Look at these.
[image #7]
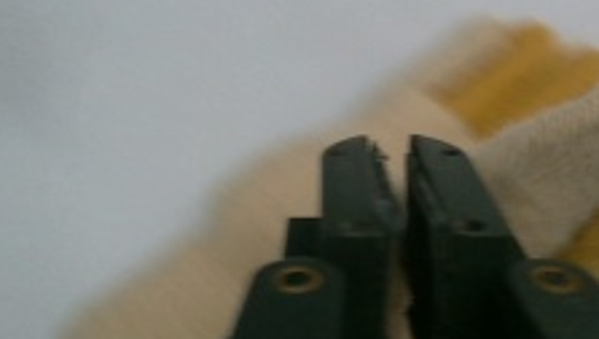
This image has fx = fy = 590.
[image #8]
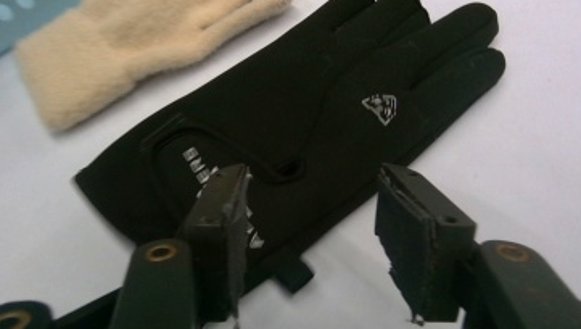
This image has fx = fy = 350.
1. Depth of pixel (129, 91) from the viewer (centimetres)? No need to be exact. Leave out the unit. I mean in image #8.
19
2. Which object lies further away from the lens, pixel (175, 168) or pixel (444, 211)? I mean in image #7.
pixel (175, 168)
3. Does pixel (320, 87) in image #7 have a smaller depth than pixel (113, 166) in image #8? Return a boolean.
false
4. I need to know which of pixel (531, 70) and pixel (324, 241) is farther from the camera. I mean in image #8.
pixel (531, 70)
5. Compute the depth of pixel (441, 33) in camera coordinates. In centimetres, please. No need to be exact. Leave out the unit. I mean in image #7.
23
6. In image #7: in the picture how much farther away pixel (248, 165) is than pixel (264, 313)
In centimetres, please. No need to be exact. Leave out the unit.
14
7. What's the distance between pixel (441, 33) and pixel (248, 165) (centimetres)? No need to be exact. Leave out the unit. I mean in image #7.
9
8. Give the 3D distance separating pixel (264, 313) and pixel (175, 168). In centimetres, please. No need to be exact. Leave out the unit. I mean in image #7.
15
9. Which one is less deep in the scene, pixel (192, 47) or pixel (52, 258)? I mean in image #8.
pixel (52, 258)
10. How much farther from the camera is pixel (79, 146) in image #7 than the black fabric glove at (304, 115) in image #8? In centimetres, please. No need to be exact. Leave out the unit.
6
